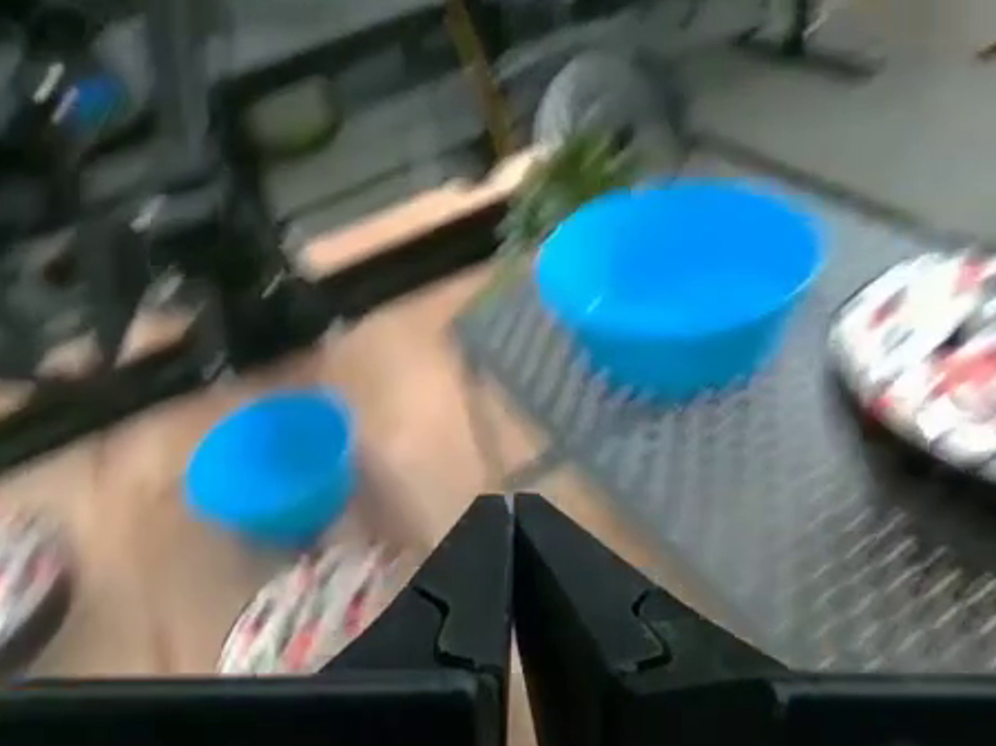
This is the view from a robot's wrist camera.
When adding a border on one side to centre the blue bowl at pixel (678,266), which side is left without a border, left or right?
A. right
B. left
B. left
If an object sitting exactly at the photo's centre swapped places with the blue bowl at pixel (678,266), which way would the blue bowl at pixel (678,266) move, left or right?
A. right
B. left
B. left
